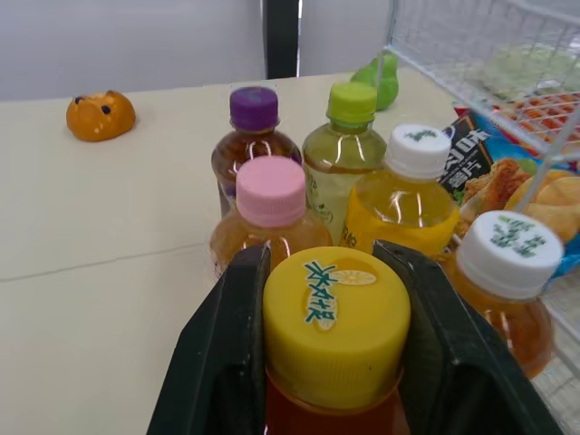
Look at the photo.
Input: Any idea how wide the yellow cap near [337, 307] is? Give it in cm. Tell me briefly.
Output: Roughly 2.8 centimetres.
Input: Which has the lower depth value, the yellow bottle near [400, 204] or the pink-capped bottle near [270, 217]? Tell me briefly.
Output: the pink-capped bottle
Input: From the pink-capped bottle near [270, 217], how far is the yellow bottle near [400, 204]? Give it in cm. Answer in a sentence.
Output: That's roughly 7.3 centimetres.
Input: Say the depth of the yellow cap near [337, 307]. Give it in cm. Answer in a sentence.
Output: It's roughly 7.3 centimetres from the lens.
